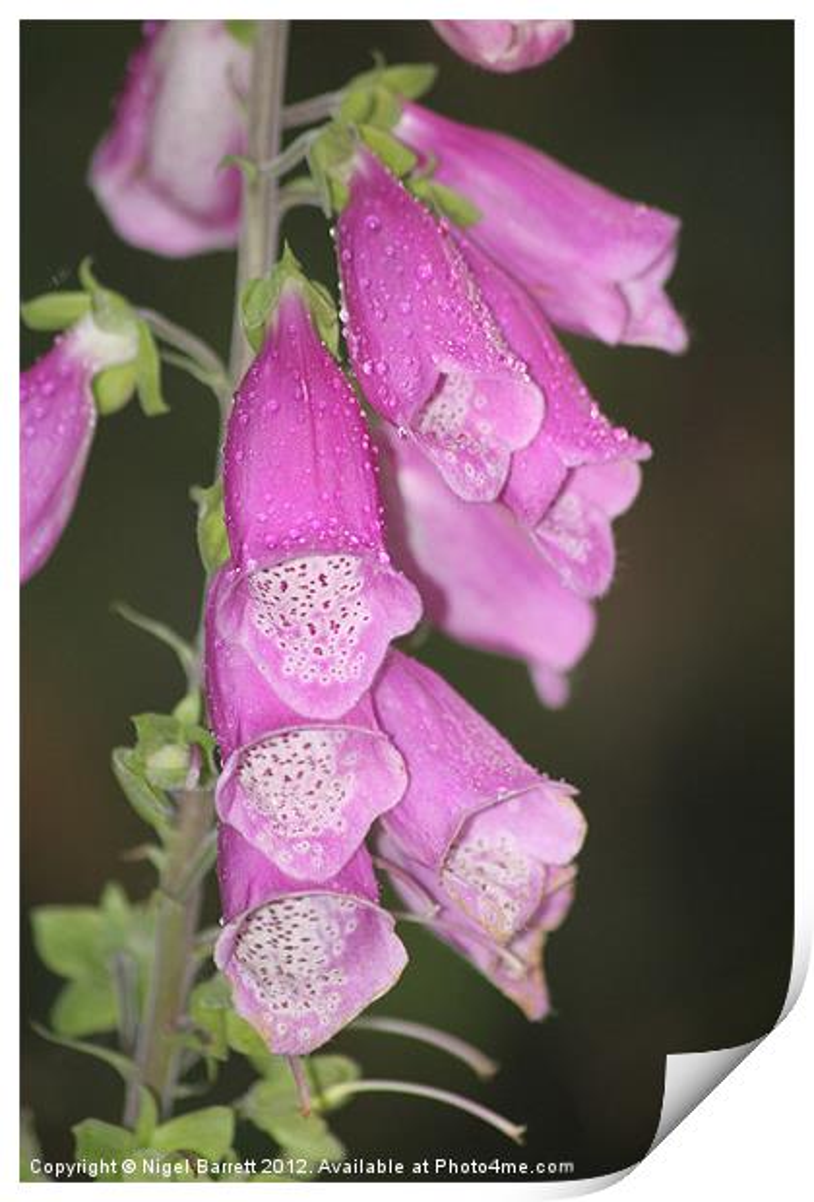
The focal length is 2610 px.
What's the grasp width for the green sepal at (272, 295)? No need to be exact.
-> 11 mm.
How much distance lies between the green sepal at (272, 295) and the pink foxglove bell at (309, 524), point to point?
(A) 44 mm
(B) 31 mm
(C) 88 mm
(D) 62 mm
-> B
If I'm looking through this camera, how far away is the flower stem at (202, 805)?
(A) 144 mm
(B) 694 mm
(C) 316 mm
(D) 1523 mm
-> C
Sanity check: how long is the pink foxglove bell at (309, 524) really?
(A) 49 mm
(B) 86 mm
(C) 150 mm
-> A
